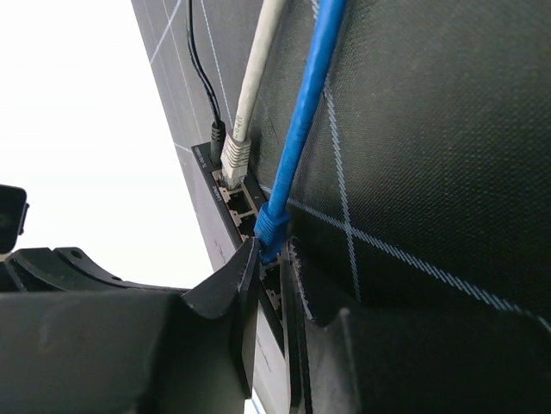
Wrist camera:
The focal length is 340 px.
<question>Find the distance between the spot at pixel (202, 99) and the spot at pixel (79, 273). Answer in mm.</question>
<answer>Around 134 mm.</answer>
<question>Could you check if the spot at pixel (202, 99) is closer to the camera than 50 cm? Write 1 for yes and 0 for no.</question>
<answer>1</answer>
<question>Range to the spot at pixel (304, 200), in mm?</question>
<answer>125 mm or so.</answer>
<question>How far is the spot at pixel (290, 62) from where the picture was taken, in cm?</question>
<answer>Roughly 10.2 cm.</answer>
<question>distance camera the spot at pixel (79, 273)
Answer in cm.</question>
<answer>Roughly 19.5 cm from the viewpoint.</answer>
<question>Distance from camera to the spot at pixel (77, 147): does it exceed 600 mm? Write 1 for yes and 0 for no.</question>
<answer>0</answer>
